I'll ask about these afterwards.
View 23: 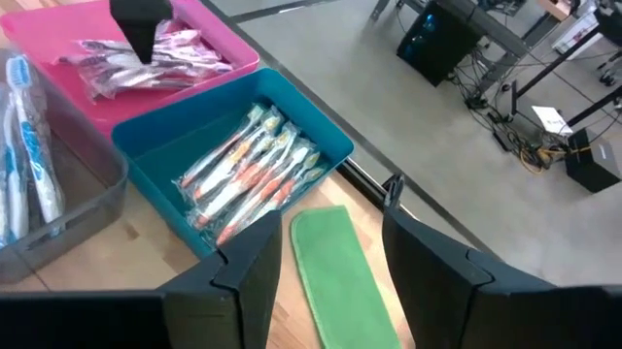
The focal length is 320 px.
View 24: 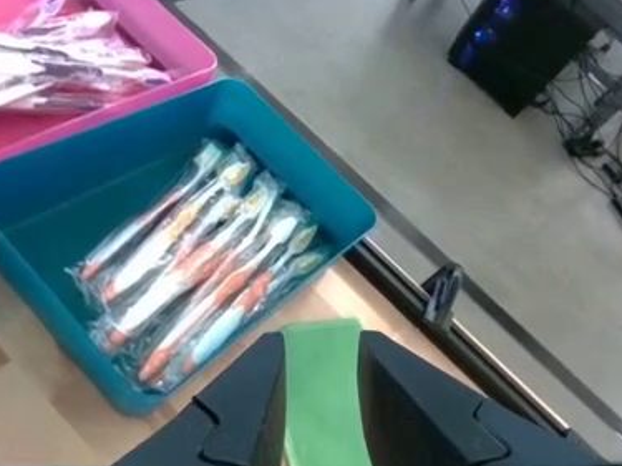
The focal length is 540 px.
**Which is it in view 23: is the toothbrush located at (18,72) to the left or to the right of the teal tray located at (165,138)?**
left

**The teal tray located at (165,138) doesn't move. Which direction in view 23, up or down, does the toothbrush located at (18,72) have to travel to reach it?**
down

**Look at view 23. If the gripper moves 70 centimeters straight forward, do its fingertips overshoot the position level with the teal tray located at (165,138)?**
yes

